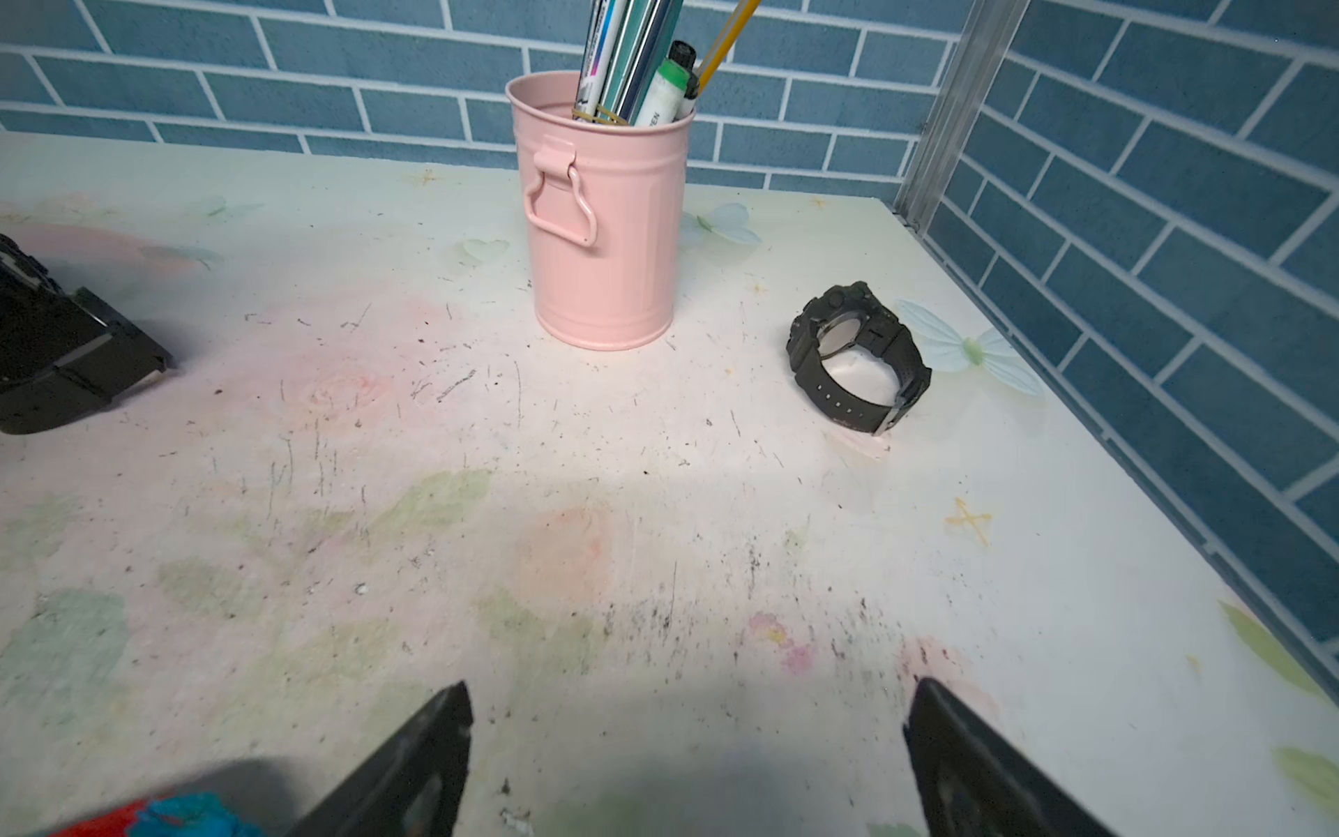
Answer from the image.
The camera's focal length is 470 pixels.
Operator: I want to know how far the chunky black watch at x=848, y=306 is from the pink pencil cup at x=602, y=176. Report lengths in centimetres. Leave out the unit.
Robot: 15.4
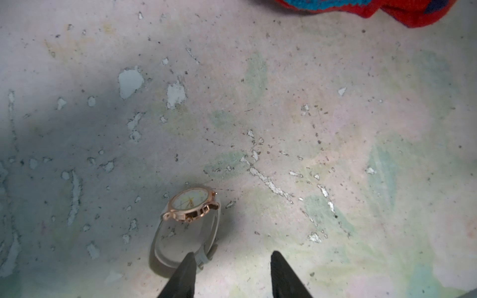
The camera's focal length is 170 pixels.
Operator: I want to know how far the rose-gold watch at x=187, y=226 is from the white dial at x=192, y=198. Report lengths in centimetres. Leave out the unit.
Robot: 2.5
